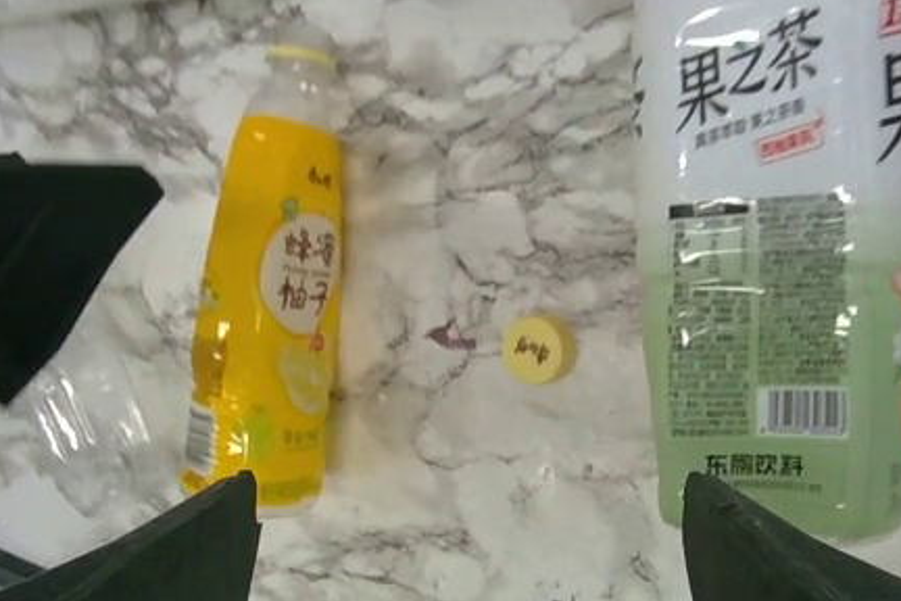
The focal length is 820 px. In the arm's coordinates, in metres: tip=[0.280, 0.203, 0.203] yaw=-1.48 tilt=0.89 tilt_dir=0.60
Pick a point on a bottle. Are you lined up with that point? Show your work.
Bottle: pixel (781, 249)
Going straight down, the gripper lands at: (673, 413)
Error right in the image ≈ 0.029 m
Error up in the image ≈ 0.047 m
Image right, in the arm's axes = (cos(yaw), sin(yaw)) = (cos(-1.48), sin(-1.48)) = (0.091, -0.996)
Image up, in the arm's axes = (-sin(yaw), cos(yaw)) = (0.996, 0.091)
Move = error right × image right + error up × image up = 0.029 × (0.091, -0.996) + 0.047 × (0.996, 0.091) = (0.049, -0.025) m
Target = tip + move = (0.280, 0.203) + (0.049, -0.025) = (0.329, 0.178) m
Distance to move = √(0.049² + (-0.025)²) = 0.055 m
Lined up (within 0.02 m)? 0.055 ≥ 0.02, so no
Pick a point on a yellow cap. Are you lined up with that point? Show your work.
Yellow cap: pixel (537, 347)
Going straight down, the gripper lands at: (673, 413)
Error right in the image ≈ -0.083 m
Error up in the image ≈ 0.013 m
Image right, in the arm's axes = (cos(yaw), sin(yaw)) = (cos(-1.48), sin(-1.48)) = (0.091, -0.996)
Image up, in the arm's axes = (-sin(yaw), cos(yaw)) = (0.996, 0.091)
Move = error right × image right + error up × image up = -0.083 × (0.091, -0.996) + 0.013 × (0.996, 0.091) = (0.005, 0.084) m
Target = tip + move = (0.280, 0.203) + (0.005, 0.084) = (0.285, 0.287) m
Distance to move = √(0.005² + 0.084²) = 0.084 m
Lined up (within 0.02 m)? 0.084 ≥ 0.02, so no
